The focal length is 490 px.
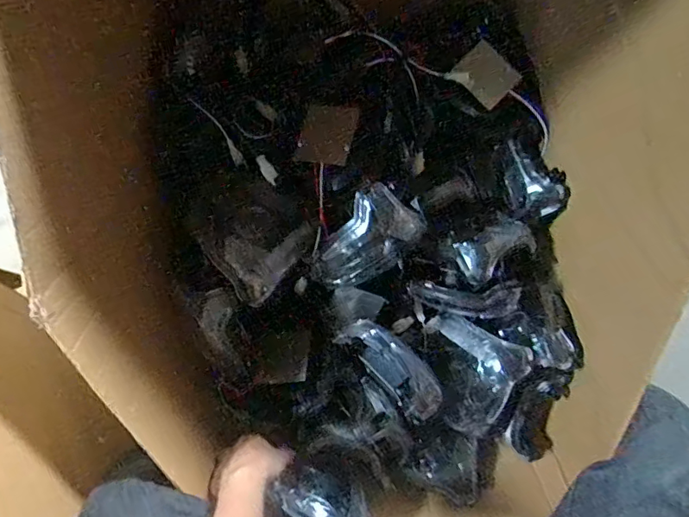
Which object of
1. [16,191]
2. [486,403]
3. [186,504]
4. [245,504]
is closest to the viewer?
[16,191]

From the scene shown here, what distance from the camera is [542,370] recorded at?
55.2 centimetres

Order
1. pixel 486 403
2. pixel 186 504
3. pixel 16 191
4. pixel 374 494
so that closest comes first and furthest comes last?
pixel 16 191 < pixel 186 504 < pixel 486 403 < pixel 374 494

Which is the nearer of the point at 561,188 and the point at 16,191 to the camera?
the point at 16,191

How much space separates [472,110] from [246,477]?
0.488 metres

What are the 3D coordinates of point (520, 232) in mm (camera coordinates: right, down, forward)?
(199, -30, 555)

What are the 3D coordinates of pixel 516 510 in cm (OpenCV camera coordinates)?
(20.4, 29.7, 57.8)

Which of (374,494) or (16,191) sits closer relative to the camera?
(16,191)

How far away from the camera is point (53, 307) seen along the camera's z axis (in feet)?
1.166

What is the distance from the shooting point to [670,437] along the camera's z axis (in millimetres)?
491

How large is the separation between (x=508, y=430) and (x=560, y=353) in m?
0.134

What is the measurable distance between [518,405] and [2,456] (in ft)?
1.694

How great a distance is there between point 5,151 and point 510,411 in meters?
0.556

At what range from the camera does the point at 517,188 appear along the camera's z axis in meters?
0.602

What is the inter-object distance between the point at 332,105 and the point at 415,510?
50.1 cm

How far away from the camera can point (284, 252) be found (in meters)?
0.548

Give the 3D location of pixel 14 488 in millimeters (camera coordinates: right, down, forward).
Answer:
(-261, 181, 386)

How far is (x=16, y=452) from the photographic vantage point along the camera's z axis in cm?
41.1

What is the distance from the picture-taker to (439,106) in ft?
2.014

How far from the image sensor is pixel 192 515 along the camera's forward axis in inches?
17.76

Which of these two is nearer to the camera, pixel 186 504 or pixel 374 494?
pixel 186 504

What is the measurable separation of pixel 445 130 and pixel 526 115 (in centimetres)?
9.9

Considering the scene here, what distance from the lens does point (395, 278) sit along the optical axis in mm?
603
